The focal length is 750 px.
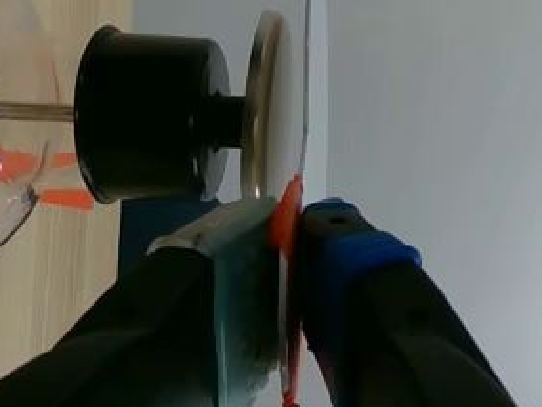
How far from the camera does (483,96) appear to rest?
126.0 cm

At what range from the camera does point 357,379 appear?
0.101 m

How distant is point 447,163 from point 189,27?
53.0cm

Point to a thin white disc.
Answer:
(315, 83)

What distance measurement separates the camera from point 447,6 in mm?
1136

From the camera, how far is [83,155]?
160 millimetres

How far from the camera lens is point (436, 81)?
4.089 feet

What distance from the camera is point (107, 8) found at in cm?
51.1

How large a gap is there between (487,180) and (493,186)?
1.9 centimetres

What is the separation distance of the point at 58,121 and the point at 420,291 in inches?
3.76

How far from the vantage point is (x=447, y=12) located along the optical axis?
3.746 feet

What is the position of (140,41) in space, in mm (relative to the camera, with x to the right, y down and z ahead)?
(-26, -33, 158)

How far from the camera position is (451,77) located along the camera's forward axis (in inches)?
48.64

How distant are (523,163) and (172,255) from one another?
4.437 feet

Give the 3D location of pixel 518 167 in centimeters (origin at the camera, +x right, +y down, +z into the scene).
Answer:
(46.7, -6.9, 137.3)
